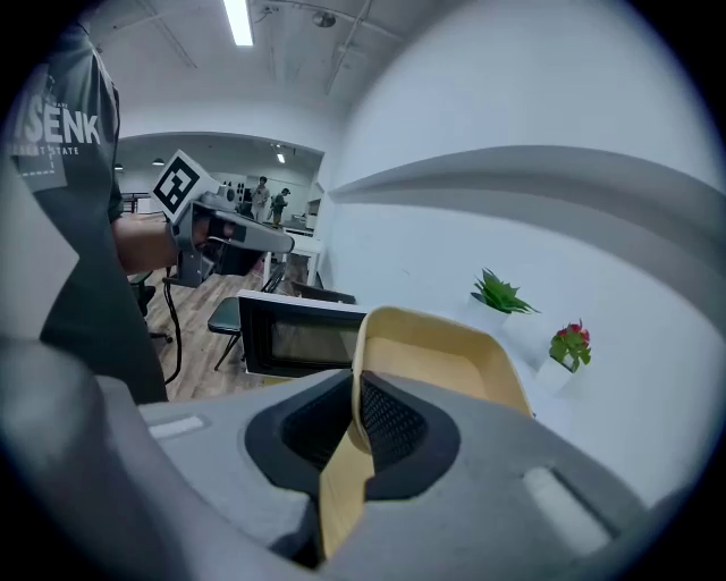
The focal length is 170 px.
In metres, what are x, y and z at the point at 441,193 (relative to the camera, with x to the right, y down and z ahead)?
(0.371, -0.440, 0.694)

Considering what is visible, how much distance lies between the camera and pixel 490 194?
0.48 metres

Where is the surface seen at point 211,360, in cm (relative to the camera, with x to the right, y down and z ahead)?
(-111.8, 53.6, 98.2)

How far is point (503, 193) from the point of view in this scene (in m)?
0.44

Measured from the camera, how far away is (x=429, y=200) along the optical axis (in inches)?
30.13

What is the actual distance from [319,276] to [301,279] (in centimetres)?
37.0

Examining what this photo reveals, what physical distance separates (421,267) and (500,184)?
47.8cm

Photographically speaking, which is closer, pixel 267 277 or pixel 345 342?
pixel 345 342

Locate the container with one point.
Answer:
(437, 359)

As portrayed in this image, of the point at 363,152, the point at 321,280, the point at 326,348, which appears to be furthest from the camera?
the point at 321,280

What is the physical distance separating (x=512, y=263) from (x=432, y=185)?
21.83 inches

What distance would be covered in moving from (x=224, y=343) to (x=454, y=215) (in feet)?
5.89

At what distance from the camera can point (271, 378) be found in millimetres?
408

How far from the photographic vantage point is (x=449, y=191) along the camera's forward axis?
651 mm

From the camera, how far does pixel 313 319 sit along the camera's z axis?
14.33 inches

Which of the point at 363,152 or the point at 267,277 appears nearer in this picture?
the point at 363,152

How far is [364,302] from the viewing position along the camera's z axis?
4.252 ft

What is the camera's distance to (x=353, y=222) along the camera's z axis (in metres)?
1.73
